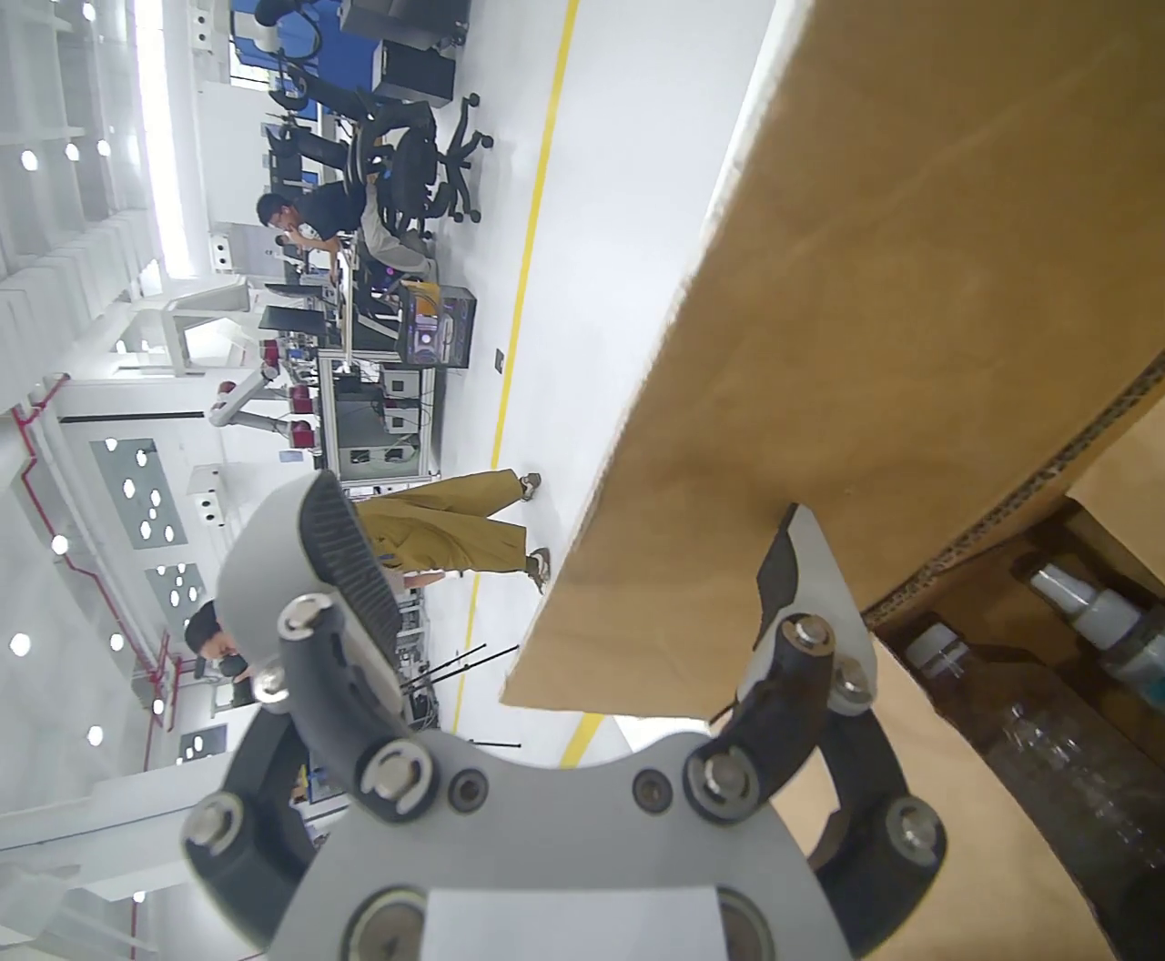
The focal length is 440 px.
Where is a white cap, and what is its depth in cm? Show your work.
Location: (936, 639)
Edges: (908, 661), (951, 628)
Size in pixels = √((951 − 908)² + (661 − 628)²) = 54 px
True size ≈ 3.0 cm
Distance from the camera = focal length × true size ÷ size in pixels = 440 × 3.0 ÷ 54 = 24.4 cm
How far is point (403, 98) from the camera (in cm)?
277.9
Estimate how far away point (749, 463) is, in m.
0.108
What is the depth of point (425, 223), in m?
3.374
